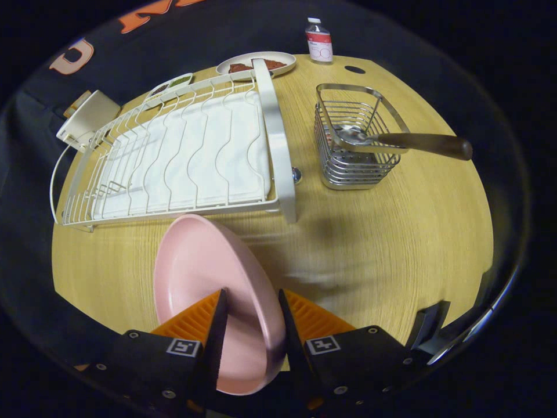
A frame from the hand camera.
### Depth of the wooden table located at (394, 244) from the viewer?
Roughly 193 millimetres

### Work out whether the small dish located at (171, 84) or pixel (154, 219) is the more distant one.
The small dish located at (171, 84)

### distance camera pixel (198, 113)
Roughly 287 millimetres

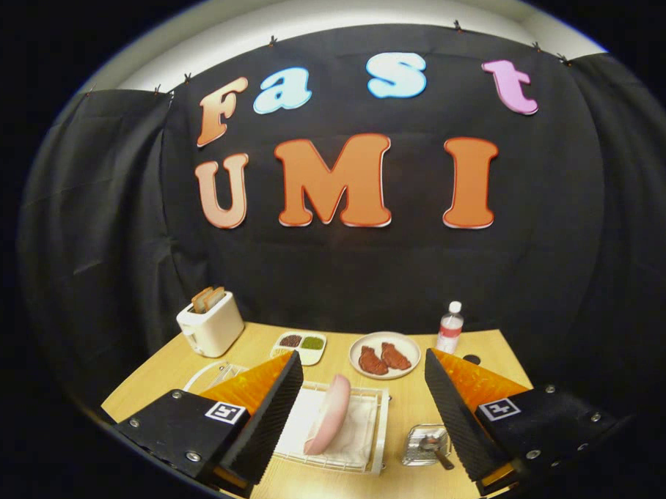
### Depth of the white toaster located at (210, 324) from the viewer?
Roughly 563 millimetres

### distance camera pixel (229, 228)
Roughly 831 millimetres

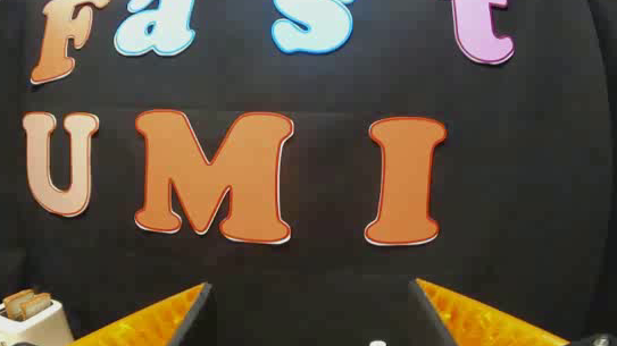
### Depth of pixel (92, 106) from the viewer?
Roughly 779 millimetres

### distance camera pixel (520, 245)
Roughly 696 millimetres

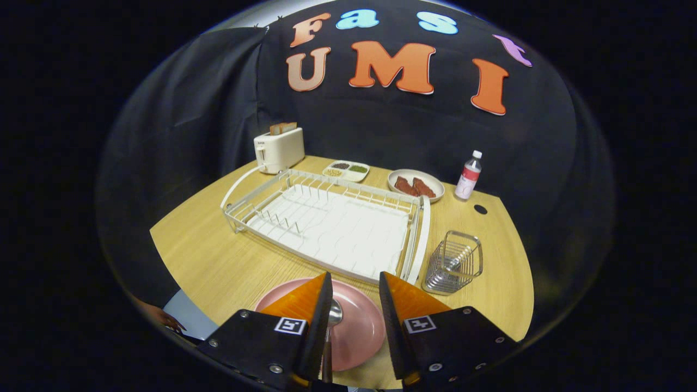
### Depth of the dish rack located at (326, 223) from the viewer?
Roughly 397 millimetres

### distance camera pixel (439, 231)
Roughly 399 millimetres

